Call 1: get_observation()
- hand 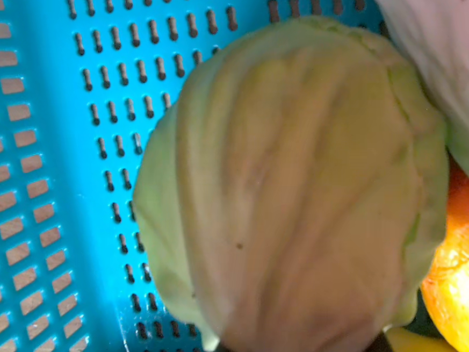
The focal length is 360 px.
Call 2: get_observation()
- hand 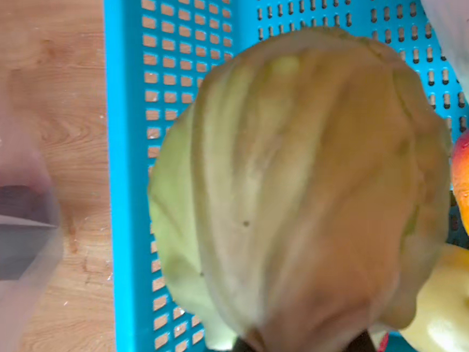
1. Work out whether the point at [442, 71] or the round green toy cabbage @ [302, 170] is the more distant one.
The point at [442, 71].
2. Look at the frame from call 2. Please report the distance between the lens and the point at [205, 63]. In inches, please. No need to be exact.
10 inches.
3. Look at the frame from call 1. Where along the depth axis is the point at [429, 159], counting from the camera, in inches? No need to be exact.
3 inches.
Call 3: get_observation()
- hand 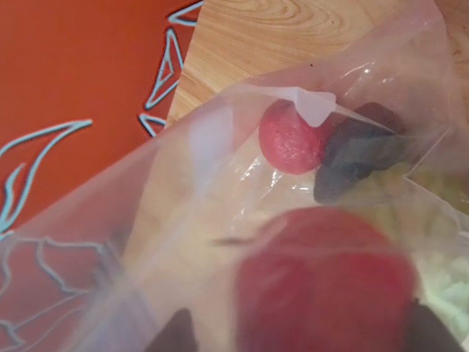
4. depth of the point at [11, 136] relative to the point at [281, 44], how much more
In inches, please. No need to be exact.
4 inches.
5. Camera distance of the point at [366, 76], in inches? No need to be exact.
11 inches.
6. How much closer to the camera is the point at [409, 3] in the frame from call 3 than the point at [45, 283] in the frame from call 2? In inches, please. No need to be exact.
8 inches.
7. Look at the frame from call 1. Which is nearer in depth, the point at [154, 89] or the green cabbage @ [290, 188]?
The green cabbage @ [290, 188].
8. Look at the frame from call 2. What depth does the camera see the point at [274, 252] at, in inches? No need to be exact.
3 inches.
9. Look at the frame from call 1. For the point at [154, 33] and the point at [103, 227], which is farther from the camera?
The point at [103, 227].
